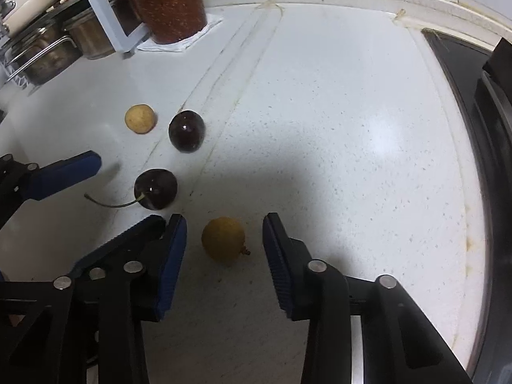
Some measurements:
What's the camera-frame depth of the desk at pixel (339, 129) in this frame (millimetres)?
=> 161 millimetres or so.
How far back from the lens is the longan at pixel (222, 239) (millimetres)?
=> The camera is 115 millimetres from the longan at pixel (222, 239).
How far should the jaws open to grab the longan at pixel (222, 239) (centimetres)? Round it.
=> Just about 2 centimetres.
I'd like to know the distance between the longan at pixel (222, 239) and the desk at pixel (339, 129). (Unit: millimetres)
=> ~113 millimetres
